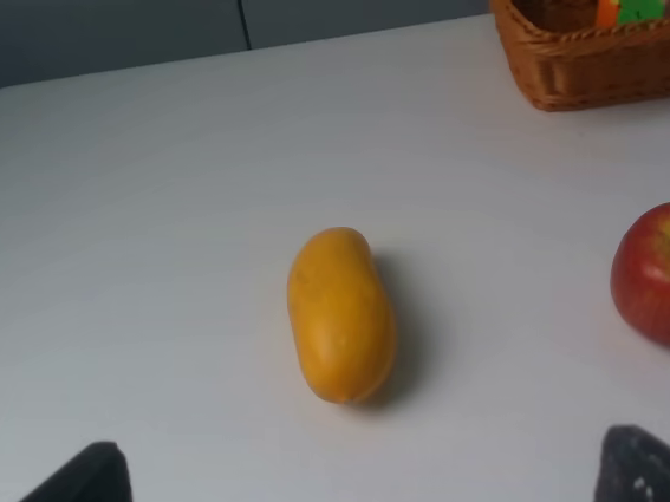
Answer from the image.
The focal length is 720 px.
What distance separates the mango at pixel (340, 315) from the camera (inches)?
The mango at pixel (340, 315) is at a depth of 15.5 inches.
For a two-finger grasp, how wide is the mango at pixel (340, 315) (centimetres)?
A gripper closing on the mango at pixel (340, 315) needs an opening of about 5.9 centimetres.
